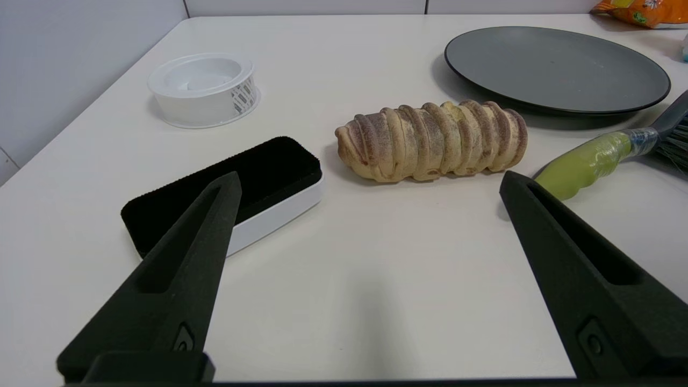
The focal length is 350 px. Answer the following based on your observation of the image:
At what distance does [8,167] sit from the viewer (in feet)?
0.97

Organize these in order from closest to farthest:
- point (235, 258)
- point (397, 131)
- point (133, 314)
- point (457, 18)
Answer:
point (133, 314), point (235, 258), point (397, 131), point (457, 18)

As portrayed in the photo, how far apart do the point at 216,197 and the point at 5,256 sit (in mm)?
220

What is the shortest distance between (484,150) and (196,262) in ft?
0.75

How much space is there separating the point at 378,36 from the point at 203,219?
49.0 cm

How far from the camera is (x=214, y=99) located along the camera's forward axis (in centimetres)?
32.1

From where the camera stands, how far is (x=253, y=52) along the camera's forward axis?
0.47 meters

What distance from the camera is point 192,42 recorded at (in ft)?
1.66

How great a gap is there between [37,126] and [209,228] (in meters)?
0.35

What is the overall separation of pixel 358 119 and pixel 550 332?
0.18 metres

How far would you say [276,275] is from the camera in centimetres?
21.0

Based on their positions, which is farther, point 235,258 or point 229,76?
point 229,76

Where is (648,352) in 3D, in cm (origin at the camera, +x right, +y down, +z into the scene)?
(5.4, 2.8, 6.2)

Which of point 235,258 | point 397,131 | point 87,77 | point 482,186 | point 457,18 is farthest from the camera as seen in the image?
point 457,18

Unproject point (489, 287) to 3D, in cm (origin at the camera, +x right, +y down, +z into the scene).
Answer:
(8.2, 5.2, 20.1)

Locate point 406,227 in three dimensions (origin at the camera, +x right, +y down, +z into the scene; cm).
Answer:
(3.9, 2.0, 23.7)

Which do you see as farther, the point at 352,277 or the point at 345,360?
the point at 352,277

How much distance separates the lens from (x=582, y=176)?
0.801 feet

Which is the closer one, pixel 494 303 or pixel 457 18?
pixel 494 303

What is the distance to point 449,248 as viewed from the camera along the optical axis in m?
0.22

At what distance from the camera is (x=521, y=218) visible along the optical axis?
10.9cm

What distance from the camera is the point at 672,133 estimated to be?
28.1 centimetres

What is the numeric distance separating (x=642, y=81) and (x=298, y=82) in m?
0.37
